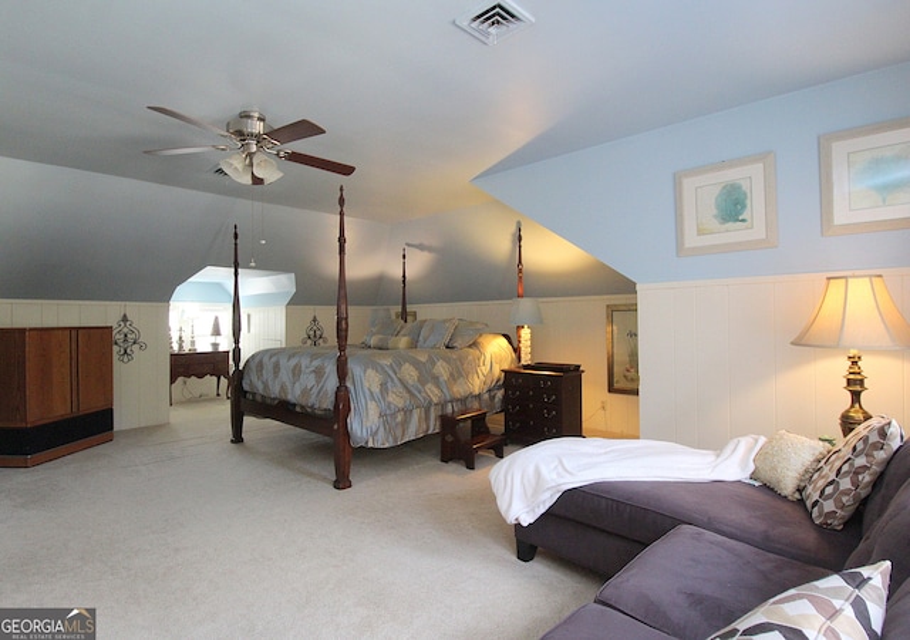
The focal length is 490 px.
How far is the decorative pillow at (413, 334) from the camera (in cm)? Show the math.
Edge pixels: (425, 321), (410, 346)
Real size ≈ 32.0 cm
Apparent size = sqrt((425 - 410)^2 + (346 - 321)^2) = 29 px
Depth = focal length * real size / apparent size = 490 * 32.0 / 29 = 540.7 cm
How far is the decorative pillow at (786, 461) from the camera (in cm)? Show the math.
Edge pixels: (819, 439), (782, 496)
Real size ≈ 27.3 cm
Apparent size = sqrt((819 - 782)^2 + (496 - 439)^2) = 68 px
Depth = focal length * real size / apparent size = 490 * 27.3 / 68 = 196.7 cm
